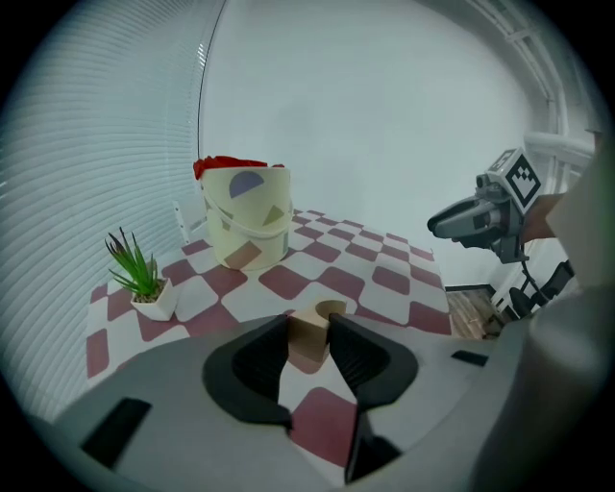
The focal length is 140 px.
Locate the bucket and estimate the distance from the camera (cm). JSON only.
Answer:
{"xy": [246, 217], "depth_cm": 22.2}

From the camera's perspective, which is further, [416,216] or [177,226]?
[416,216]

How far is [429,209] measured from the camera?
2.649ft

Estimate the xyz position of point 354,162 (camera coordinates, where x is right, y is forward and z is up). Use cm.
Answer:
(26.2, 74.5, 47.9)

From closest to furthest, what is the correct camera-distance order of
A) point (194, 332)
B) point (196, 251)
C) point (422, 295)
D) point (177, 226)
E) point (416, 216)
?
point (194, 332)
point (422, 295)
point (196, 251)
point (177, 226)
point (416, 216)

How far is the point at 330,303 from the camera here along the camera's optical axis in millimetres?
115

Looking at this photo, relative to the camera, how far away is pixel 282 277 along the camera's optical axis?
27.0 cm

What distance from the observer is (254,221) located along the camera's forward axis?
0.231 metres

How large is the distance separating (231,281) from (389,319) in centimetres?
28.1

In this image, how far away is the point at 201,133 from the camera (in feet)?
1.533

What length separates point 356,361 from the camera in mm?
64

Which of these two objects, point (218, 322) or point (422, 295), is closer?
point (218, 322)

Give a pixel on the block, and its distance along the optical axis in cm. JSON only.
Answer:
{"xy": [310, 332], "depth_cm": 9.5}

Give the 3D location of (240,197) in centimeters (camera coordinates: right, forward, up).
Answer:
(-10.4, 20.5, 7.5)

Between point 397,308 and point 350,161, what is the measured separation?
0.800m

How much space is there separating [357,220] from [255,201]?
2.681 ft

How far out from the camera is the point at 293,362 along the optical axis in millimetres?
134

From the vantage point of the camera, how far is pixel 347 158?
737mm

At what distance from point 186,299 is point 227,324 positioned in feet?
0.309
